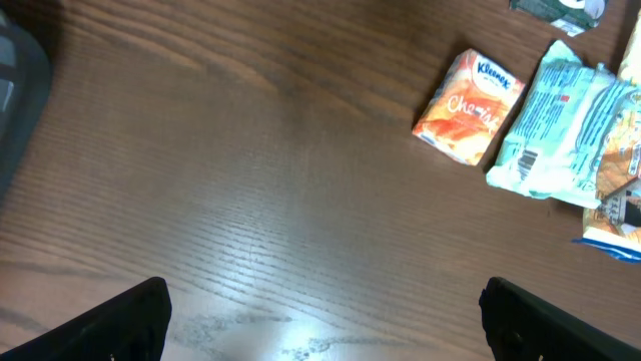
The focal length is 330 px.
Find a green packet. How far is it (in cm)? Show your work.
Position in the image: (579, 100)
Edge pixels: (539, 198), (602, 65)
Span in pixels = sqrt((602 - 539)**2 + (198 - 65)**2) = 147 px
Actual span ~ 11.2 cm
Distance = focal length * actual span / span in pixels = 330 * 11.2 / 147 = 25.1 cm
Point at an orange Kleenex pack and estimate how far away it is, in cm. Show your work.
Position in the image: (477, 94)
Edge pixels: (442, 150), (495, 64)
Span in pixels = sqrt((495 - 442)**2 + (150 - 64)**2) = 101 px
Actual span ~ 7.3 cm
Distance = focal length * actual span / span in pixels = 330 * 7.3 / 101 = 23.9 cm
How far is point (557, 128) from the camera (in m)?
0.241
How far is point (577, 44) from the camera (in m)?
0.273
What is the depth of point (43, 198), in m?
0.260
